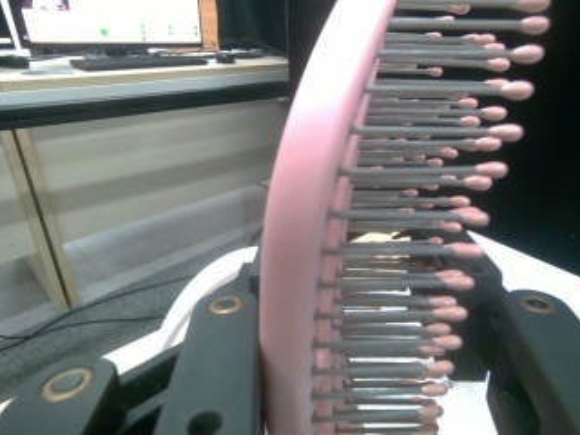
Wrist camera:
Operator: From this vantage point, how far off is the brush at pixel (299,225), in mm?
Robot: 60 millimetres
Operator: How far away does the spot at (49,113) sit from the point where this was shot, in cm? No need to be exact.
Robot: 80 centimetres
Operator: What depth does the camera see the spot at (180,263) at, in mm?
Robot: 1632 millimetres
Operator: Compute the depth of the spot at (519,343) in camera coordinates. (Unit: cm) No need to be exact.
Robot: 6 centimetres
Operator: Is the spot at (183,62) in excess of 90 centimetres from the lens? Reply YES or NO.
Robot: YES
